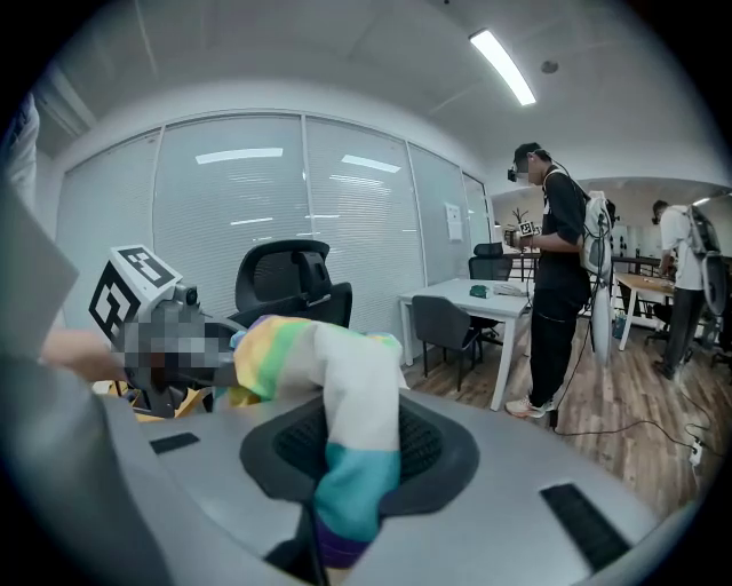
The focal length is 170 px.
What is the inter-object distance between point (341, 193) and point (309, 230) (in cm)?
39.6

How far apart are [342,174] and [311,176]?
0.254 meters

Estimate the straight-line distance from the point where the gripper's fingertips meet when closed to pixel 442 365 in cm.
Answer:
174.0

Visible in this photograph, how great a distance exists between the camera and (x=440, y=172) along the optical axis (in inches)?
68.92

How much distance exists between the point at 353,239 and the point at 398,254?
0.459 meters

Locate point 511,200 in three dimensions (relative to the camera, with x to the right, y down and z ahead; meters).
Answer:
(2.892, -1.939, 2.549)

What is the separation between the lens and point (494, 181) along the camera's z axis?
2.328 meters

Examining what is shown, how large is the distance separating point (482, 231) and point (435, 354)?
213.2 cm

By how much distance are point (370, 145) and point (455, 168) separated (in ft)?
4.707

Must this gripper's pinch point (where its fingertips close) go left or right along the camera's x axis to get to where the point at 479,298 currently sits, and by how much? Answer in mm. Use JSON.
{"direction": "right", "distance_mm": 795}

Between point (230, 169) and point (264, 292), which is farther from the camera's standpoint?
point (230, 169)

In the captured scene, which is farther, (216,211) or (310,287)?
(216,211)

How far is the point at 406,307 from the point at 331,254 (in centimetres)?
81.2

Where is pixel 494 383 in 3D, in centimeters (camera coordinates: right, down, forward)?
(105.0, 69.5, 113.4)

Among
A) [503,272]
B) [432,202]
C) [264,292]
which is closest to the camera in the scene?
[264,292]

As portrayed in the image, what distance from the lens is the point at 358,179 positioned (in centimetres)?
125.1

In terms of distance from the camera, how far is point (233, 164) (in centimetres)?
79.5

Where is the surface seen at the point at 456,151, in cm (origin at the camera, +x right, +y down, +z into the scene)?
(132.9, -214.7, 190.0)

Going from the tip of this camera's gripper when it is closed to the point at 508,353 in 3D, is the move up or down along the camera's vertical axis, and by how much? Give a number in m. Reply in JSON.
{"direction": "down", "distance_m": 0.256}

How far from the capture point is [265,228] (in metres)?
0.978

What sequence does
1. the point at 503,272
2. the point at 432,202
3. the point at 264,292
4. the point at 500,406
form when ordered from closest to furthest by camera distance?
the point at 264,292
the point at 500,406
the point at 503,272
the point at 432,202

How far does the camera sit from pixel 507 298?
958 mm

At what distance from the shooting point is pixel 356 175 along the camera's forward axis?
1239mm

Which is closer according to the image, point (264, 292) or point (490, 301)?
point (264, 292)

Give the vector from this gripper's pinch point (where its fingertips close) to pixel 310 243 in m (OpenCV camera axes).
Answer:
(-0.145, -0.206, 0.347)

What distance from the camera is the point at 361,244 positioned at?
52.70 inches

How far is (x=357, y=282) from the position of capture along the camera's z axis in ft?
4.452
